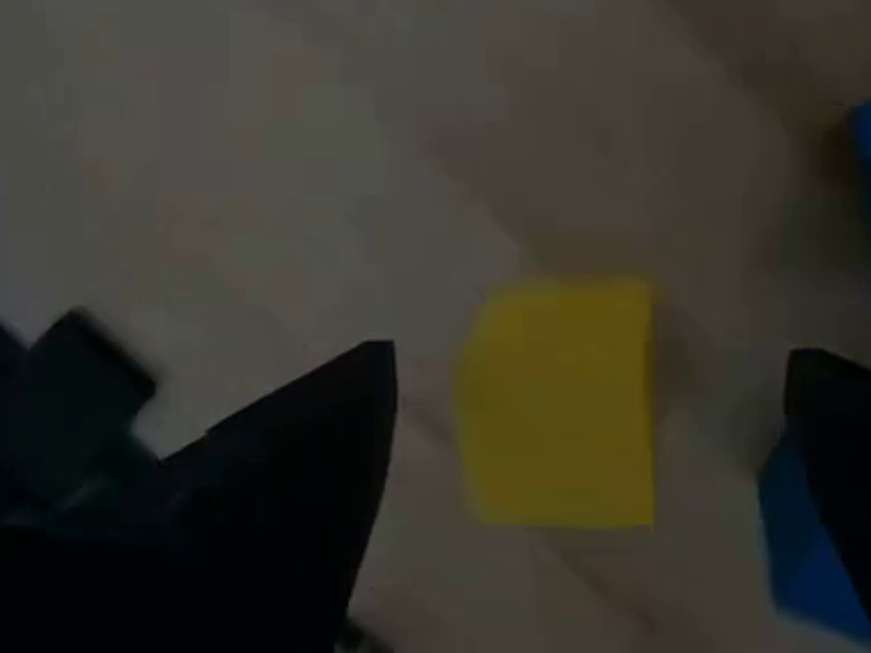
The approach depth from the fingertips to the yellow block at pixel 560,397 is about 0.005 m.
